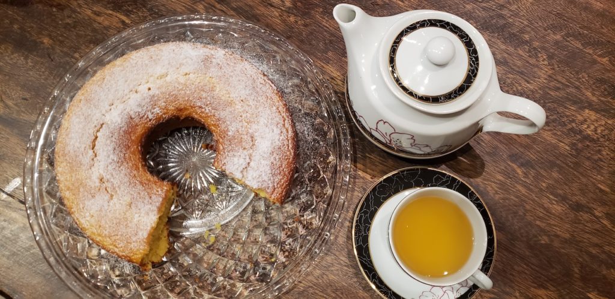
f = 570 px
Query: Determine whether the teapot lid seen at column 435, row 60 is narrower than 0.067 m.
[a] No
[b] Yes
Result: a
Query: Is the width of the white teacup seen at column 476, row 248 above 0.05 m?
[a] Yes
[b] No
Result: a
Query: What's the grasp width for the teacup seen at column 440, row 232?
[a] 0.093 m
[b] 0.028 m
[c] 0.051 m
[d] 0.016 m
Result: a
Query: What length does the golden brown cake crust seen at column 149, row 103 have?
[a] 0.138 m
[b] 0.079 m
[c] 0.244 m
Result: c
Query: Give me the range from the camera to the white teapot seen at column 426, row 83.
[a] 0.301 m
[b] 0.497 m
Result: b
